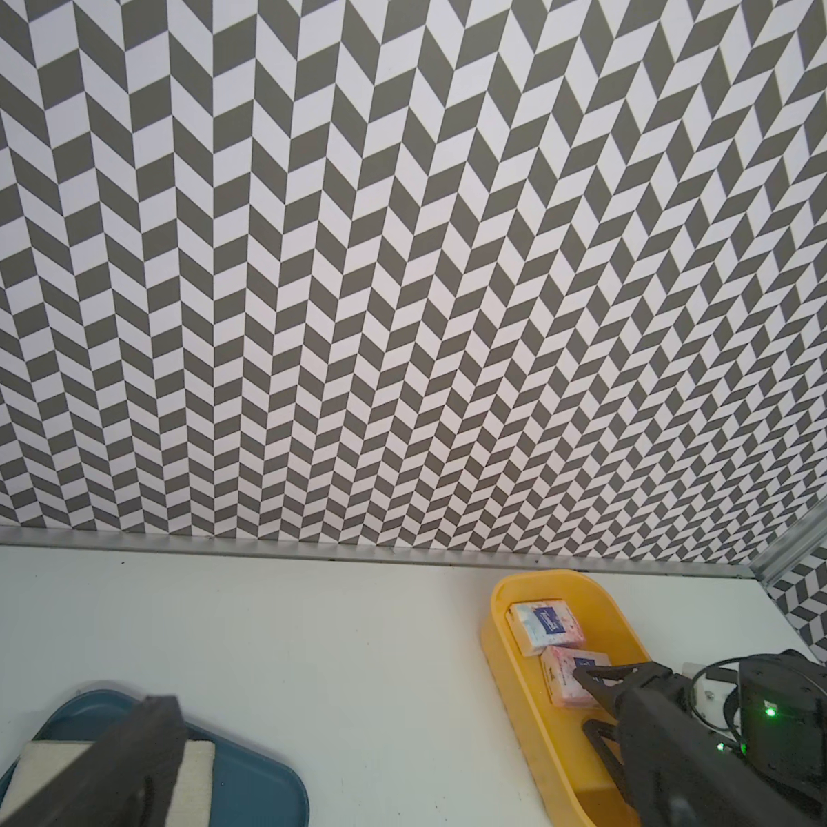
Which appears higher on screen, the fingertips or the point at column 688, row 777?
The fingertips.

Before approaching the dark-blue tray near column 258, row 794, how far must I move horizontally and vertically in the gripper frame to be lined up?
Left 89 millimeters, down 336 millimeters.

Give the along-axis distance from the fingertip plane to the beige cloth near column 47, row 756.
146 millimeters.

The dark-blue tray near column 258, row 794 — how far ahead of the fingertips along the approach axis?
151 millimeters.

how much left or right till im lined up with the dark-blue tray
Left 89 millimeters.

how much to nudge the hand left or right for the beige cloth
Left 244 millimeters.

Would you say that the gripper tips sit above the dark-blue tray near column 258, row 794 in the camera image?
Yes.

